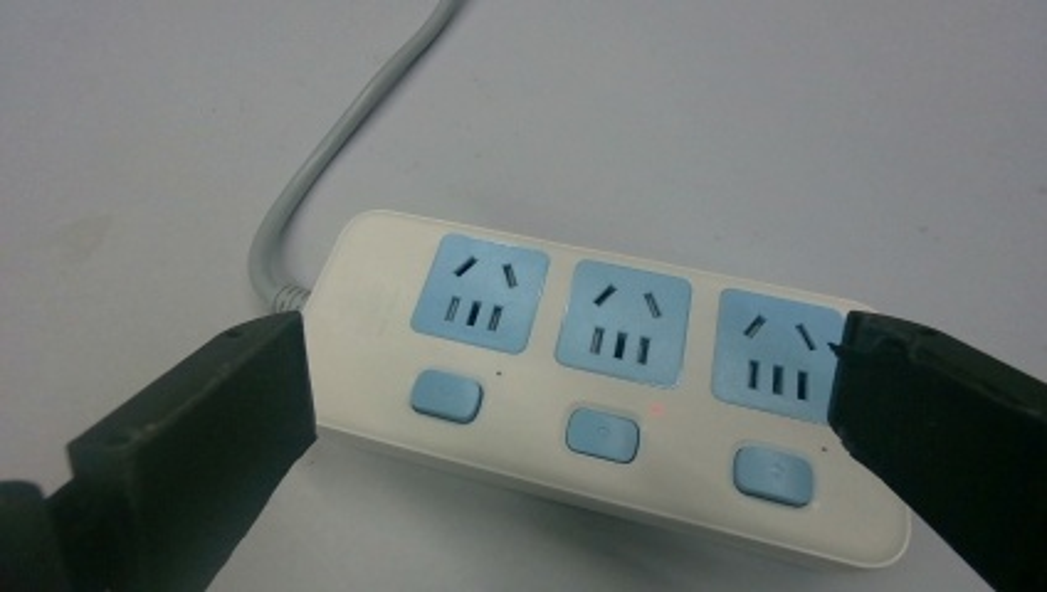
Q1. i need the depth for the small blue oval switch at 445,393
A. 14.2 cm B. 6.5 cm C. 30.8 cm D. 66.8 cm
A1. A

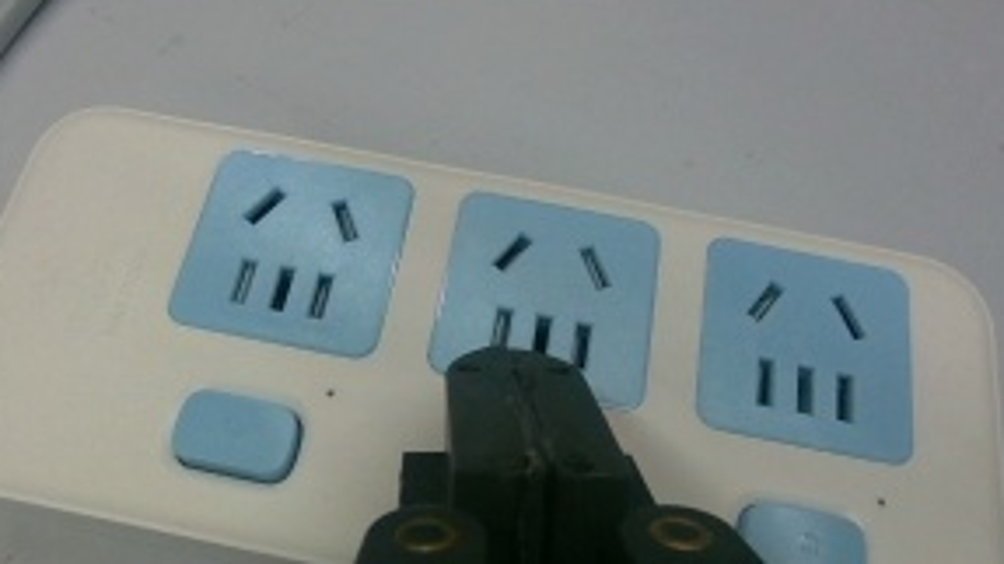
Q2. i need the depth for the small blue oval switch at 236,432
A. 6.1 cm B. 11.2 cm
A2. B

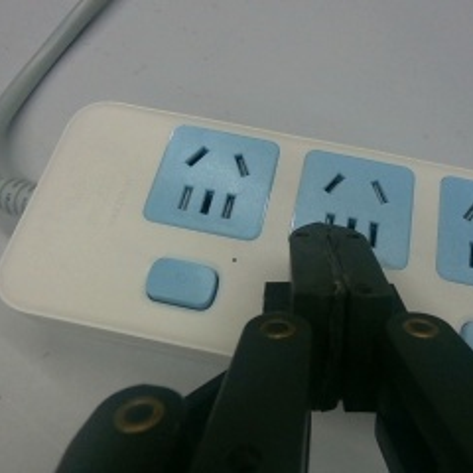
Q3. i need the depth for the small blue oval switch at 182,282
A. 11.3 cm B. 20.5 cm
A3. A

